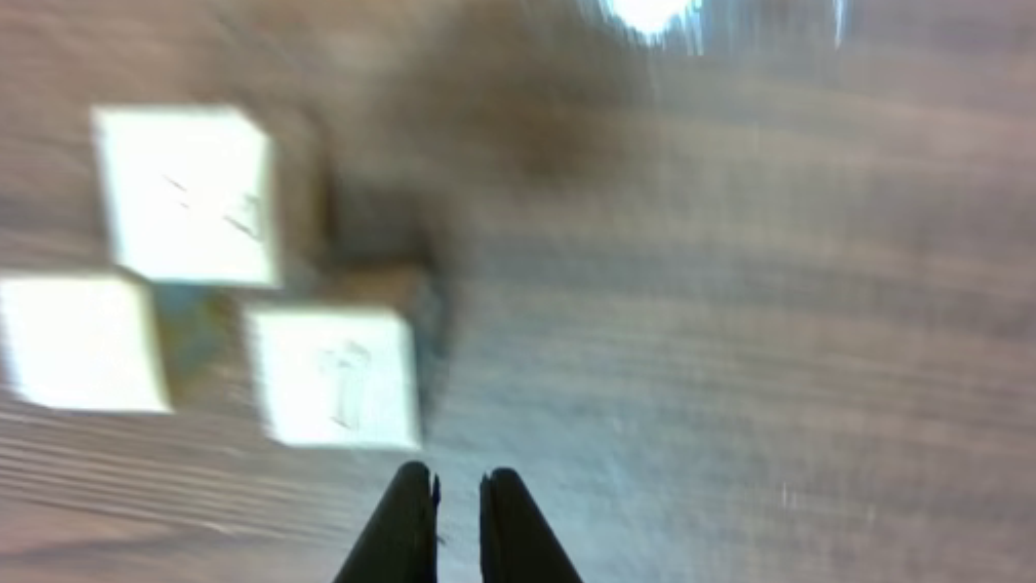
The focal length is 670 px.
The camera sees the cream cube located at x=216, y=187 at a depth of 11.3 cm.
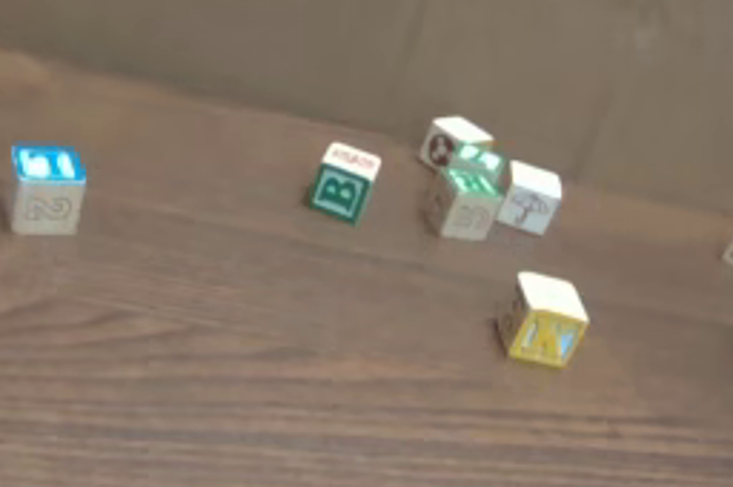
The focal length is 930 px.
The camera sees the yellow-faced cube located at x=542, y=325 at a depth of 43.6 cm.
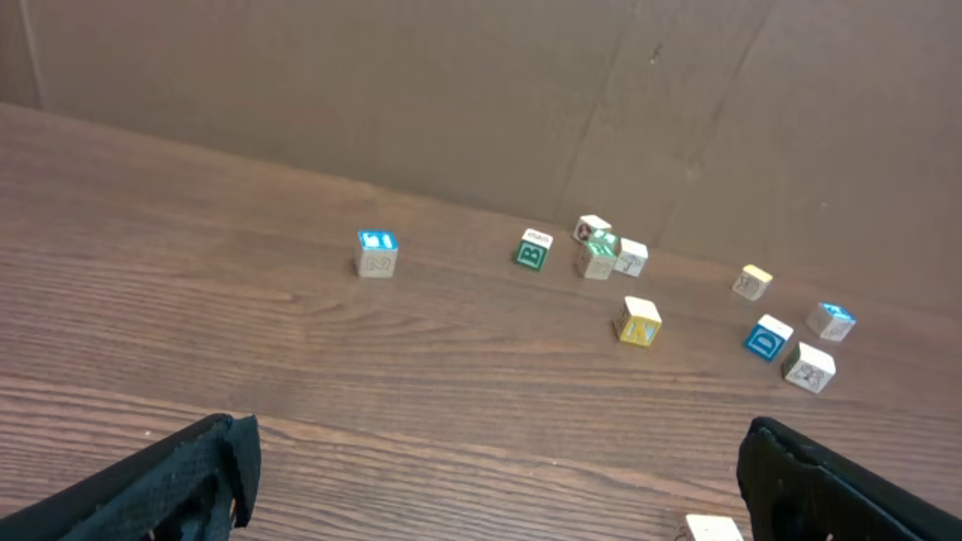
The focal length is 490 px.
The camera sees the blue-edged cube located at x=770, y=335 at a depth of 47.6 cm.
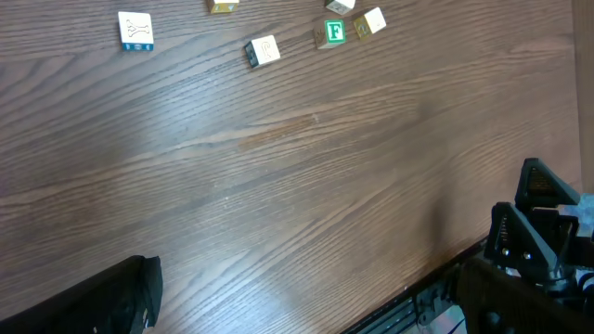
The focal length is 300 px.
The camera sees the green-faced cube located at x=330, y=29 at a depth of 40.6 cm.
